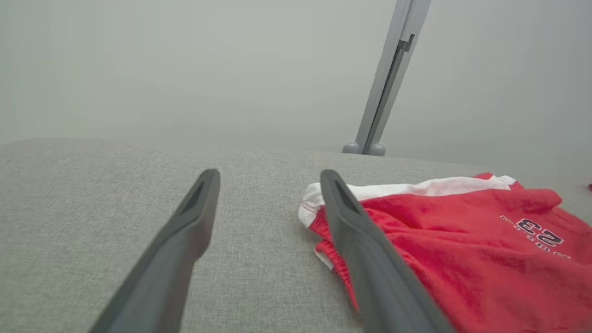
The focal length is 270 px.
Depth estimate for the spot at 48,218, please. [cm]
20.5 centimetres
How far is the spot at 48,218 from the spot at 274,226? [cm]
19.1 centimetres
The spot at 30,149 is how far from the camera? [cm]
29.7 centimetres
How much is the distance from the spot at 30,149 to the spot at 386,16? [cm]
62.8 centimetres
